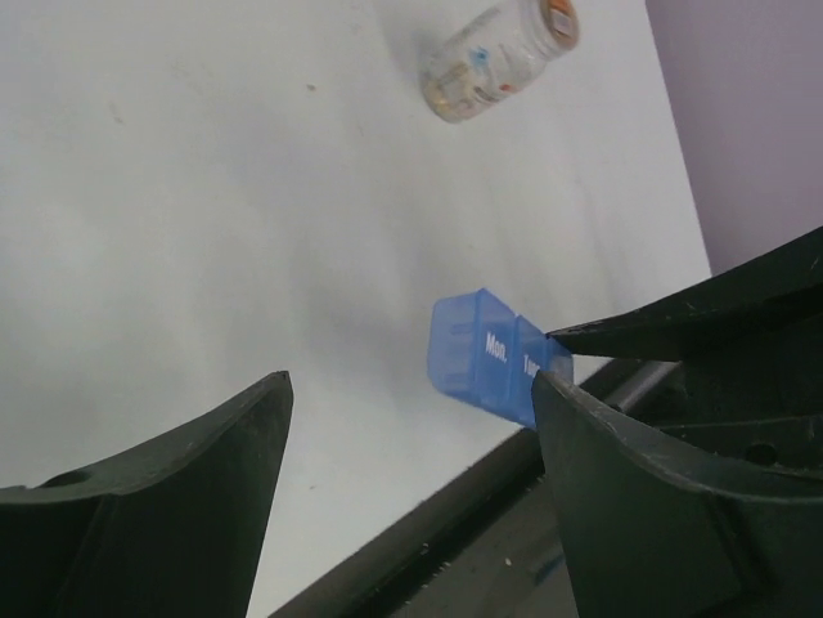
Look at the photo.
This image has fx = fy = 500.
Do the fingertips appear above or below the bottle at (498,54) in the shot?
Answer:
below
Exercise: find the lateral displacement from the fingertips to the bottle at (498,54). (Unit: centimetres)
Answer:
5.1 to the right
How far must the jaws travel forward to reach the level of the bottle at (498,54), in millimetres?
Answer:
222
